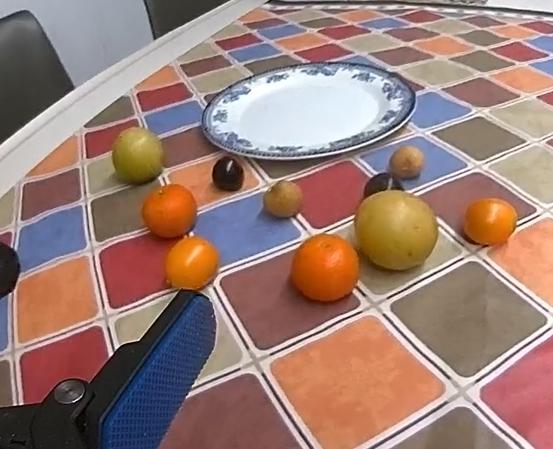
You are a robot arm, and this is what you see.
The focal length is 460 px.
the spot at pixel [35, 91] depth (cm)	90.1
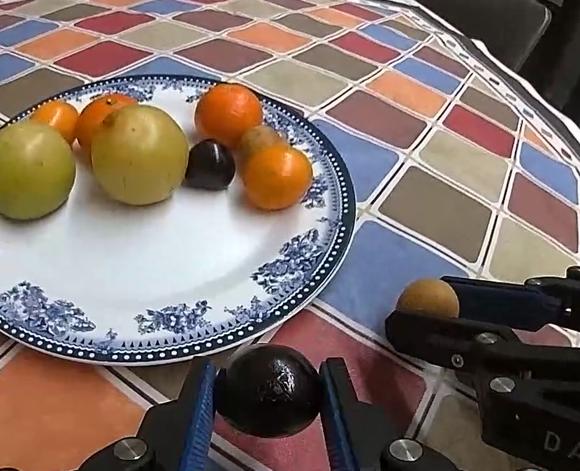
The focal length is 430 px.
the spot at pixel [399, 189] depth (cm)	26.2
